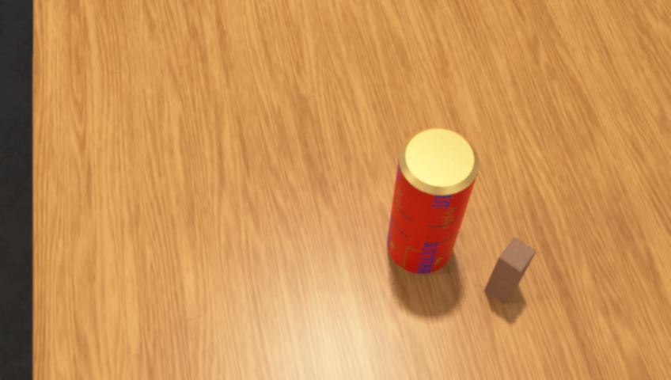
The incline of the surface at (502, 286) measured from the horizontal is 90 deg.
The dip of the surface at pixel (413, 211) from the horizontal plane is 90 deg.
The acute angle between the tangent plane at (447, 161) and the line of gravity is 90 deg.
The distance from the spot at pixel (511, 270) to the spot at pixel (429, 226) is 7.1 centimeters.
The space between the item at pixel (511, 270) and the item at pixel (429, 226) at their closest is 3.5 centimeters.
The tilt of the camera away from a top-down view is 30 deg.
